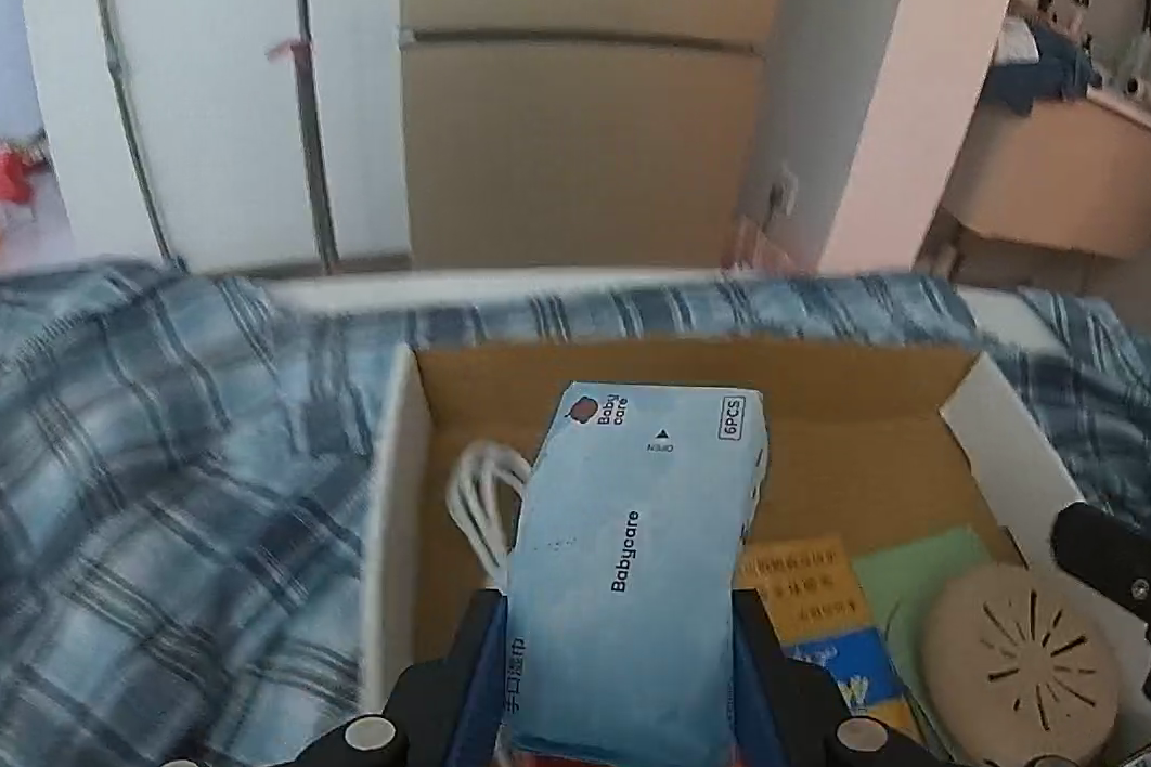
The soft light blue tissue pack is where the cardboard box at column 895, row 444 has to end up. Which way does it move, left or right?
left
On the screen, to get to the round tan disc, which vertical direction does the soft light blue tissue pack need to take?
down
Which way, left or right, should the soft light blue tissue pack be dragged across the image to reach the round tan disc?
right
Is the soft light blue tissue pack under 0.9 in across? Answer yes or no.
no
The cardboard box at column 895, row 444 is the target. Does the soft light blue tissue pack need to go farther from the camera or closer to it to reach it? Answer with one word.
farther
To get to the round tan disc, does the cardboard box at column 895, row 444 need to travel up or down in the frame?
down
